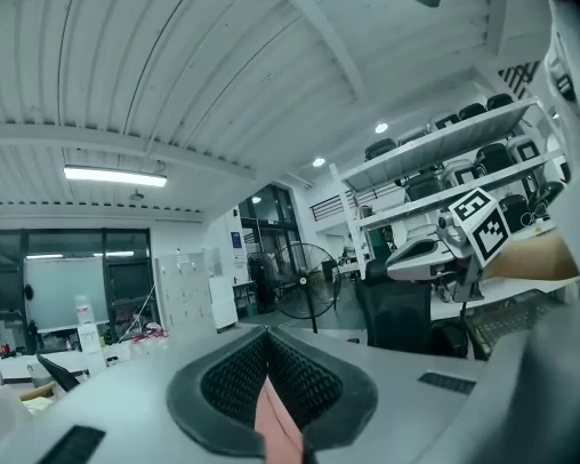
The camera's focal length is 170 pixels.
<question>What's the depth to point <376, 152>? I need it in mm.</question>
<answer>about 1443mm</answer>
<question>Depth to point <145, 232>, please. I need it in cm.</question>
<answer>about 279.8cm</answer>
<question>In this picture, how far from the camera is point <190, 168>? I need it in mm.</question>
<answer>about 2164mm</answer>
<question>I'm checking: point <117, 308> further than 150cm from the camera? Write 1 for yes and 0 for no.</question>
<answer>1</answer>
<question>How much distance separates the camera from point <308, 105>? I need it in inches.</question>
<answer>about 68.4in</answer>
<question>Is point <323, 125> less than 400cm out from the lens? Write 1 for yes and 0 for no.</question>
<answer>1</answer>
